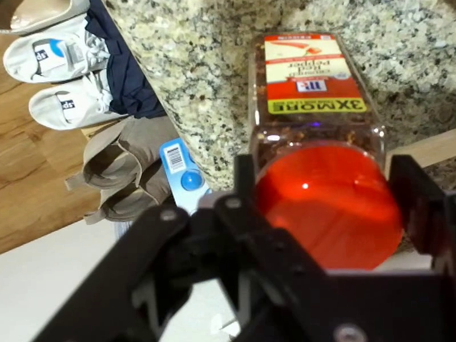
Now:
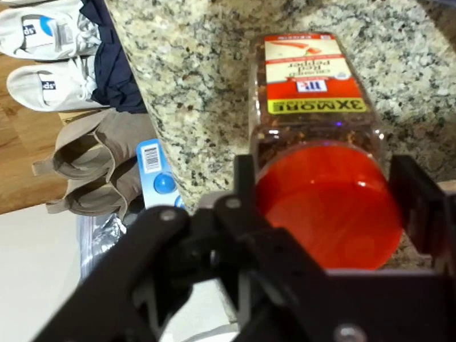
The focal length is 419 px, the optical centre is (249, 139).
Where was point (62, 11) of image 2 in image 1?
[69, 31]
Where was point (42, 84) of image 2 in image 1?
[61, 104]
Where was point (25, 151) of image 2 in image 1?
[56, 173]
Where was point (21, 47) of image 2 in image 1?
[37, 72]
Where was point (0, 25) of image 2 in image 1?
[14, 55]
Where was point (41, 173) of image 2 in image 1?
[74, 187]
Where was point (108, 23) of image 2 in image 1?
[113, 35]
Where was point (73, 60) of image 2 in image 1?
[86, 76]
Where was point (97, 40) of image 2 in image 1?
[106, 54]
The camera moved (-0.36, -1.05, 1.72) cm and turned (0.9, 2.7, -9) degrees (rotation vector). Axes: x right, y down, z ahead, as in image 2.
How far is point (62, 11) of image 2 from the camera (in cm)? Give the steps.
Match in image 1: (69, 31)
Lens distortion: small
Without the rotation = (69, 31) rotated by (-0.9, -2.7, 9) degrees = (65, 7)
Parallax in y = 7 - 11 = -4 px, too small to triangulate
Estimated depth ~ 60.1 cm
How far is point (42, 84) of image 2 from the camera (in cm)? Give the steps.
Match in image 1: (61, 104)
Lens distortion: small
Without the rotation = (61, 104) rotated by (-0.9, -2.7, 9) degrees = (45, 79)
Parallax in y = 79 - 84 = -5 px, too small to triangulate
Estimated depth ~ 66.5 cm
